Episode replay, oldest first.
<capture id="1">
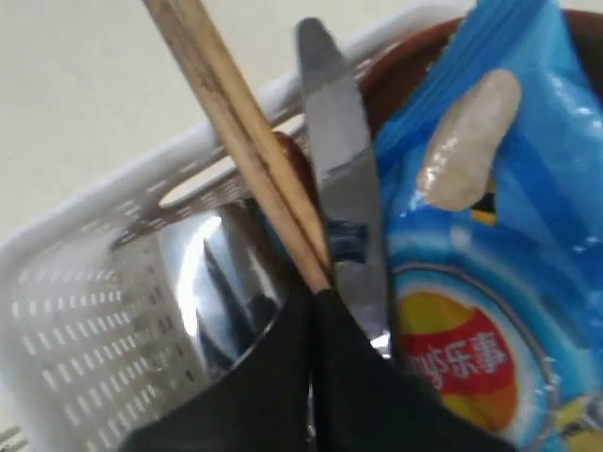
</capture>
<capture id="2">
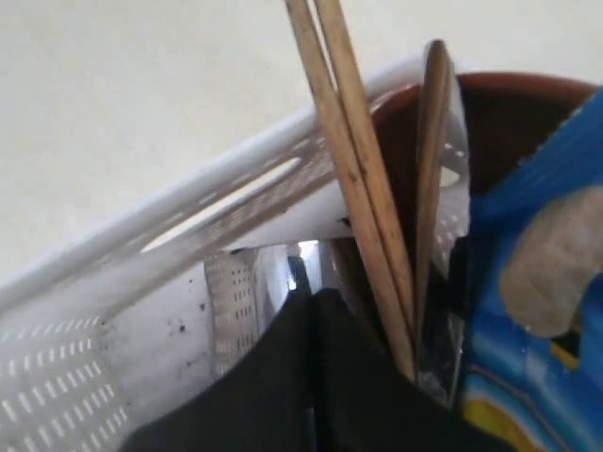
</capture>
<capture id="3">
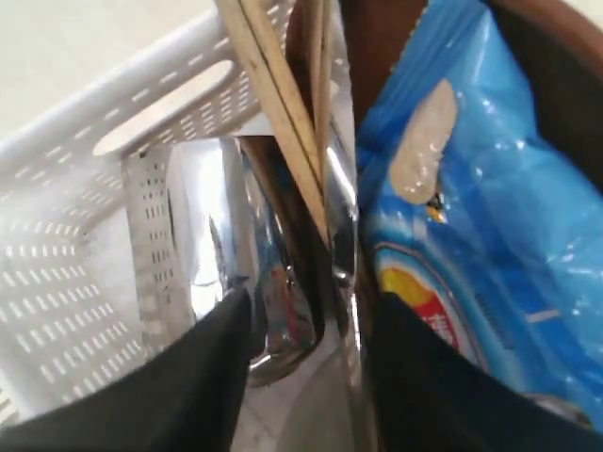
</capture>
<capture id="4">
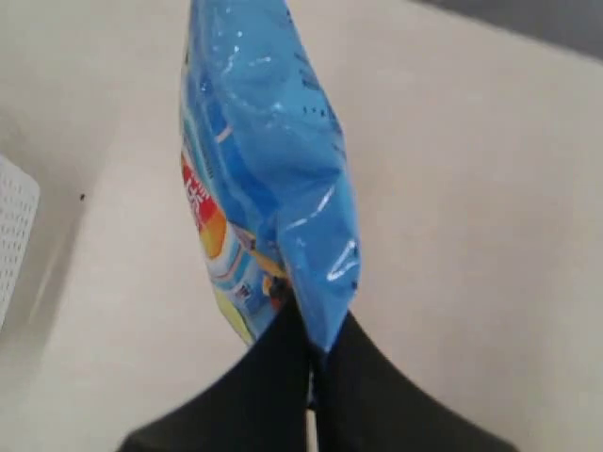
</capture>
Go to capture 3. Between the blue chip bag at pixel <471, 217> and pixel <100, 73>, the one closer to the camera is the blue chip bag at pixel <471, 217>.
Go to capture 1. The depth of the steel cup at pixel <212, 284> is 0.128 m.
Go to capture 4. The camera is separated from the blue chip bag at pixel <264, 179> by 0.101 m.
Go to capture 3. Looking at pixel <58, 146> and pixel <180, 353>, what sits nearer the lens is pixel <180, 353>.
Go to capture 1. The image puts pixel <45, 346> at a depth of 0.117 m.
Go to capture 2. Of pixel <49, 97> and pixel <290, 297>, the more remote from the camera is pixel <49, 97>.
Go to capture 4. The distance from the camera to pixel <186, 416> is 0.062 m.
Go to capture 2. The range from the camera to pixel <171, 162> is 0.189 m.
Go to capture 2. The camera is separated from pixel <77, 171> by 0.182 m.
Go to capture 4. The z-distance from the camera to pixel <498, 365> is 0.349 m.
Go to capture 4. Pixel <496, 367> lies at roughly 0.349 m from the camera.
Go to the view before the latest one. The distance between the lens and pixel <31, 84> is 0.206 m.
